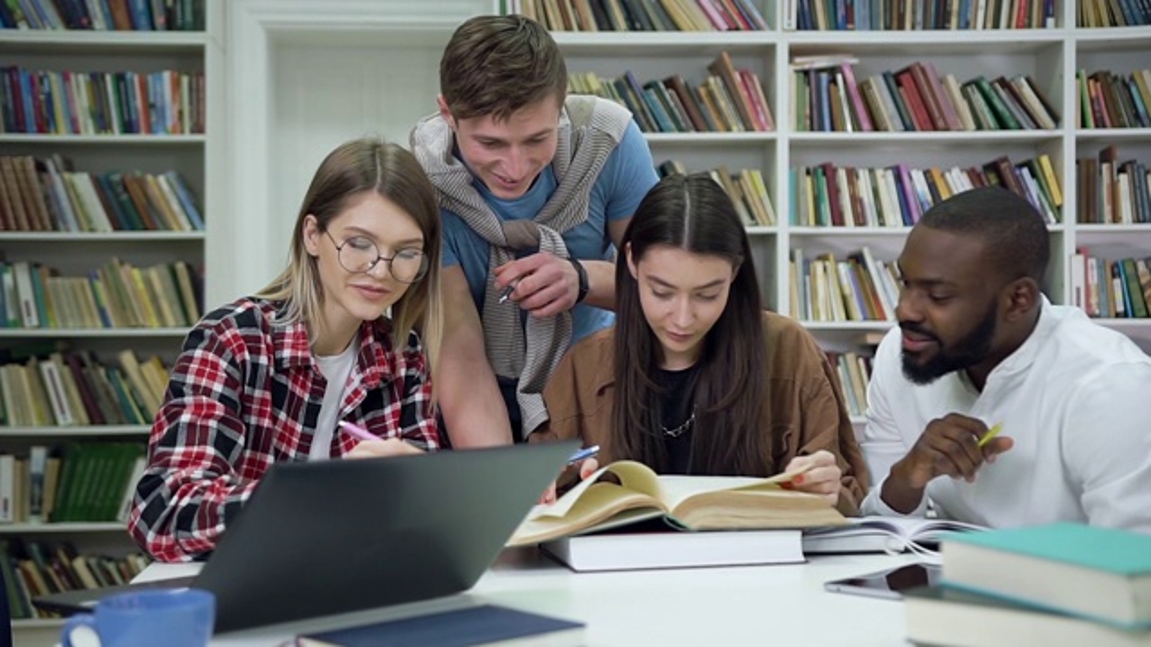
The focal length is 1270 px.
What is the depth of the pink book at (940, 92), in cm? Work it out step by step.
Opposite edges: (929, 64), (957, 130)
Actual size parallel to the image plane ≈ 26.0 cm
Size in the image = √((957 − 929)² + (130 − 64)²) = 72 px
Distance = focal length × actual size / size in the image = 1270 × 26.0 / 72 = 458.6 cm
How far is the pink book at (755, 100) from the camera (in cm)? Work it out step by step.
Opposite edges: (745, 69), (771, 130)
Actual size parallel to the image plane ≈ 23.7 cm
Size in the image = √((771 − 745)² + (130 − 69)²) = 66 px
Distance = focal length × actual size / size in the image = 1270 × 23.7 / 66 = 456.0 cm
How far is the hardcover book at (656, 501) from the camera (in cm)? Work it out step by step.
Opposite edges: (510, 537), (846, 517)
Actual size parallel to the image plane ≈ 39.2 cm
Size in the image = √((846 − 510)² + (537 − 517)²) = 337 px
Distance = focal length × actual size / size in the image = 1270 × 39.2 / 337 = 147.7 cm
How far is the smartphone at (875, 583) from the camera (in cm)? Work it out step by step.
Opposite edges: (828, 590), (939, 568)
Actual size parallel to the image plane ≈ 11.6 cm
Size in the image = √((939 − 828)² + (590 − 568)²) = 113 px
Distance = focal length × actual size / size in the image = 1270 × 11.6 / 113 = 130.4 cm
